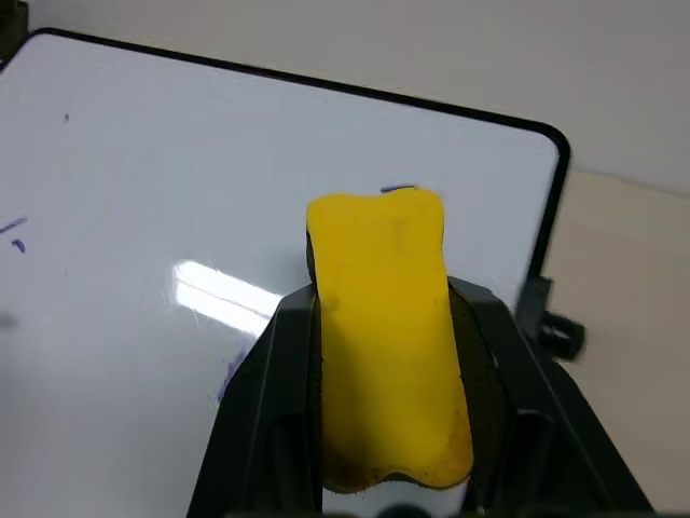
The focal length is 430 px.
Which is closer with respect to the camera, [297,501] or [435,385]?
[297,501]

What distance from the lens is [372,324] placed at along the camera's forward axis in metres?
0.093

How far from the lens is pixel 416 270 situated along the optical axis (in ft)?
0.325

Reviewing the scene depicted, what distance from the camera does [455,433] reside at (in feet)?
0.276

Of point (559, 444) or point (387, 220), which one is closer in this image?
point (559, 444)

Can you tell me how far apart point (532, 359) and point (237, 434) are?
1.88 inches

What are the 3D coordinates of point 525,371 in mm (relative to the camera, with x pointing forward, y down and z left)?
(67, 18, -29)

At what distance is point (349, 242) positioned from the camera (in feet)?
0.335

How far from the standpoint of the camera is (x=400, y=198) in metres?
0.109

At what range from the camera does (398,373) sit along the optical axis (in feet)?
0.291

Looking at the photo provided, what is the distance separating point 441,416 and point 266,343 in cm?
3.8

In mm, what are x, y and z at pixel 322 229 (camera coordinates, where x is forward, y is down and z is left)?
(104, -7, 4)

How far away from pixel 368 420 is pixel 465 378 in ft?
0.069

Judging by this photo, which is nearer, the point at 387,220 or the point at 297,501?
the point at 297,501

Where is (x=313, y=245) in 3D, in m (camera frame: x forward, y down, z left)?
(0.102, -0.003, 0.006)

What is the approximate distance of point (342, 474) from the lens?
0.265 ft

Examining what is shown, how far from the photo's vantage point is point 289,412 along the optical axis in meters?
0.062

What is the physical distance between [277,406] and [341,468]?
0.092 feet

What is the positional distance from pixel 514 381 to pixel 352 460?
36 mm

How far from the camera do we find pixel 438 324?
0.092 m
